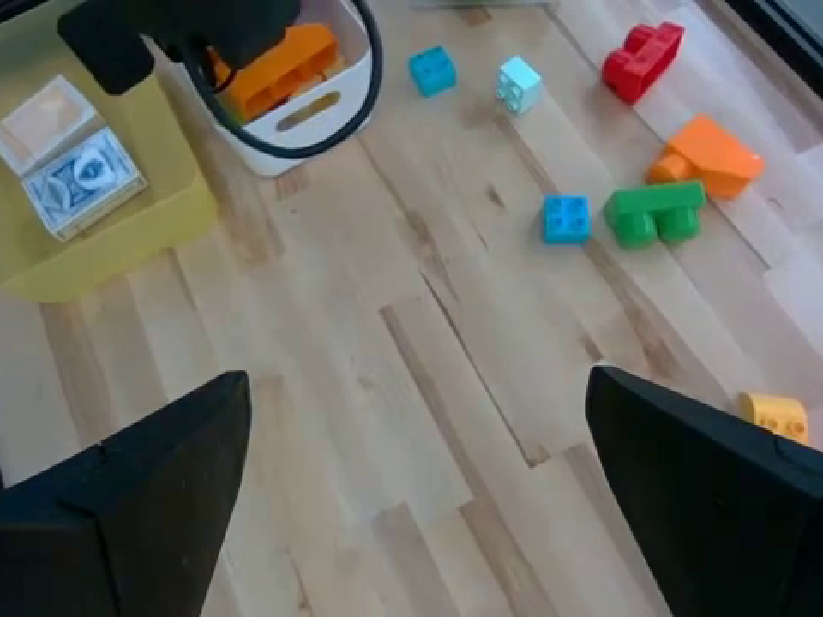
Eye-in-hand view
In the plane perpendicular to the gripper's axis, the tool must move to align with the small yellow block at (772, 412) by 247 mm to the right and 138 mm down.
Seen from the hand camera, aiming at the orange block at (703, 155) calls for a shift up.
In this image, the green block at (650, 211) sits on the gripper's right.
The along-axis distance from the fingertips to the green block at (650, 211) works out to 311 mm.
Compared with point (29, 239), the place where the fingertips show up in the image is lower.
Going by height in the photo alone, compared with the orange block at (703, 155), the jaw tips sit lower.
